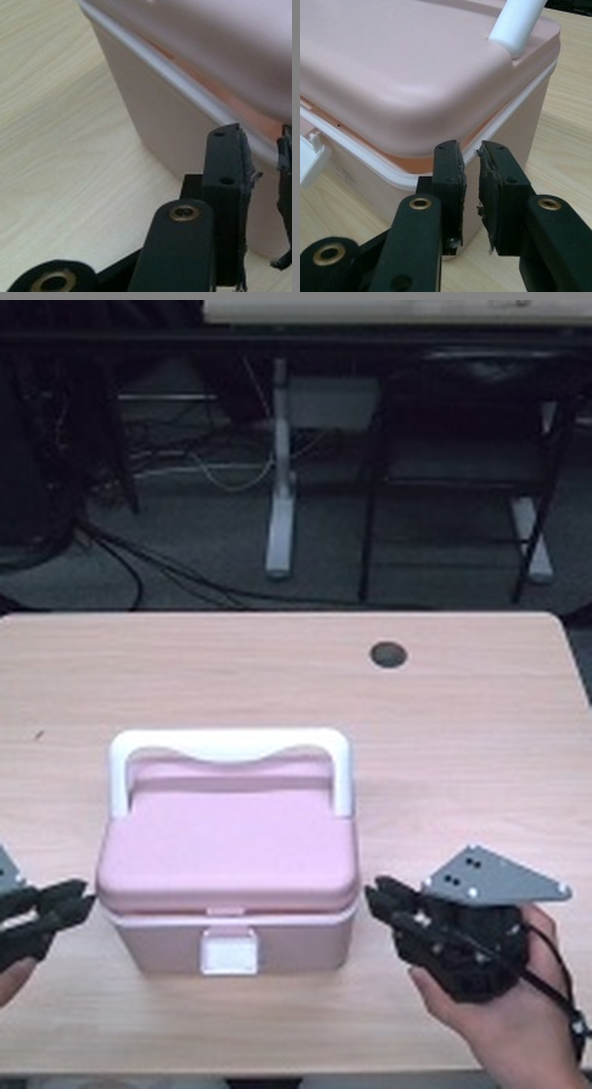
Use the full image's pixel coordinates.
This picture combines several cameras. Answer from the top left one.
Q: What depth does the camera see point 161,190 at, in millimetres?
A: 260 mm
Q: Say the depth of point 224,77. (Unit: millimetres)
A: 115 mm
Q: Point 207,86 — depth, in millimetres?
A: 138 mm
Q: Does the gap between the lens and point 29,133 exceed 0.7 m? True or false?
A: false
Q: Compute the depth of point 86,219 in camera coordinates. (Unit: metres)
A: 0.260 m
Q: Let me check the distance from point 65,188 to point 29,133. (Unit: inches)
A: 2.4 in
